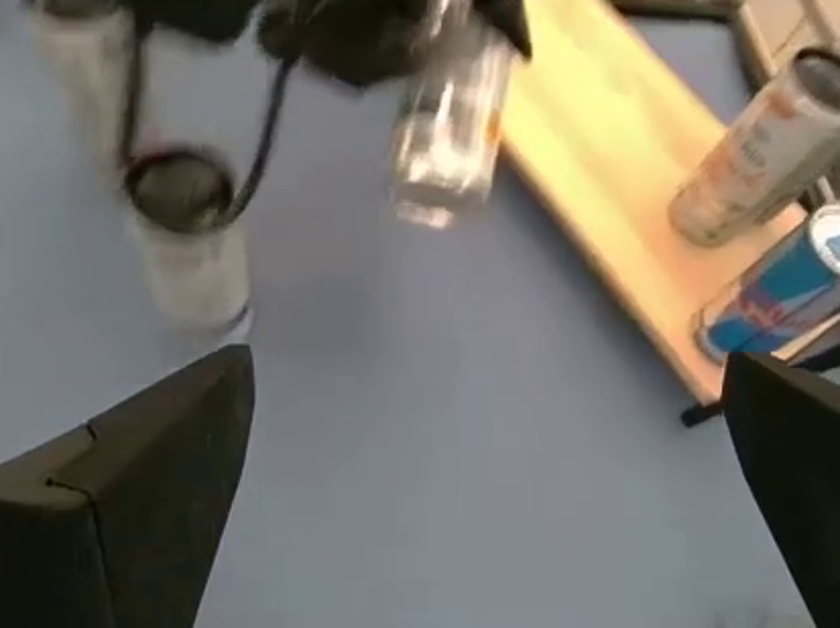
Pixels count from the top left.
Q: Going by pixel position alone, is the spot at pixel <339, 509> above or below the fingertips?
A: below
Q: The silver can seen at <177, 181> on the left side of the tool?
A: yes
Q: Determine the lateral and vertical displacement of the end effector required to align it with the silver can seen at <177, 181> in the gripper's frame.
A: left 0.141 metres and down 0.020 metres
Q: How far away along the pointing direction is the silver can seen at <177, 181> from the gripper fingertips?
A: 0.224 metres
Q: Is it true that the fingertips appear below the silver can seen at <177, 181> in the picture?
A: yes
